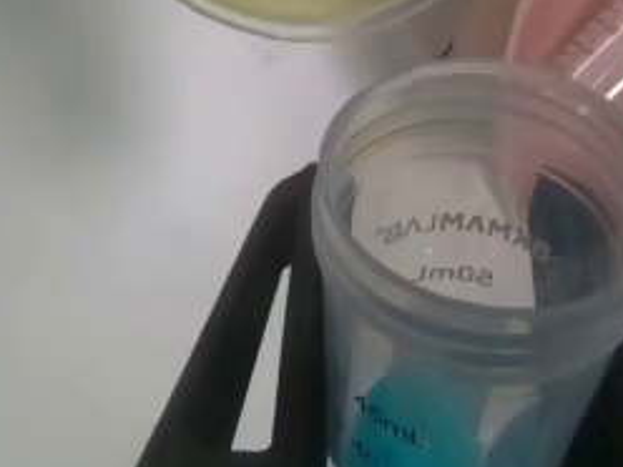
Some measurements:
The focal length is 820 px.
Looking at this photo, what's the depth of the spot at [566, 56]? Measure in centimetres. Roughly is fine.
Its depth is about 26 centimetres.
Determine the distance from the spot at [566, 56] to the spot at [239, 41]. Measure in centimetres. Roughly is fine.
Roughly 11 centimetres in a straight line.
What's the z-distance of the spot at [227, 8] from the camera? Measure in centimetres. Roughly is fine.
The camera is 24 centimetres from the spot at [227, 8].
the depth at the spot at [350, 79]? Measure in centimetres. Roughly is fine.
26 centimetres or so.
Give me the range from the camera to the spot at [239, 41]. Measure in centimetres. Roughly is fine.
I'd estimate 25 centimetres.
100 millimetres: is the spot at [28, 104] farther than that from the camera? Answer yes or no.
yes
